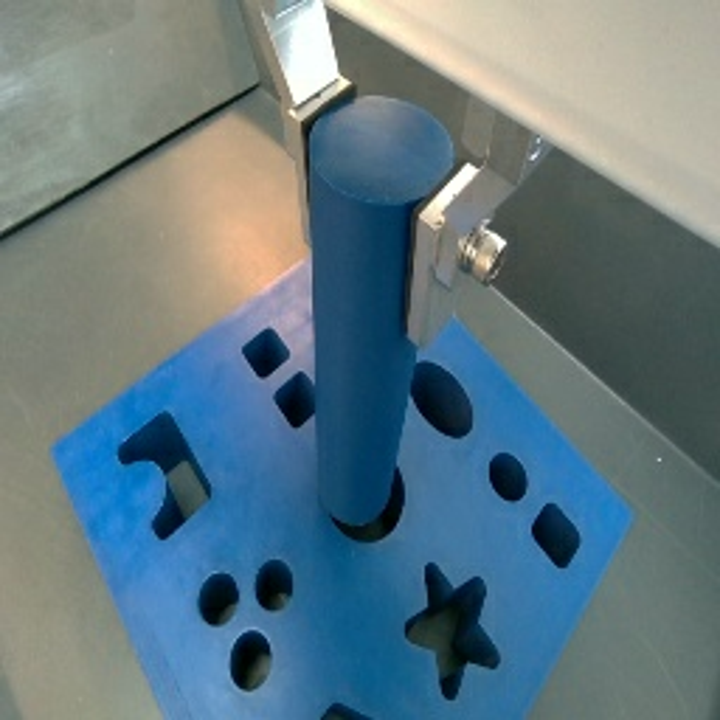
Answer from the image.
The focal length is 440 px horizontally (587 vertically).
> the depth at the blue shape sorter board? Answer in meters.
0.272 m
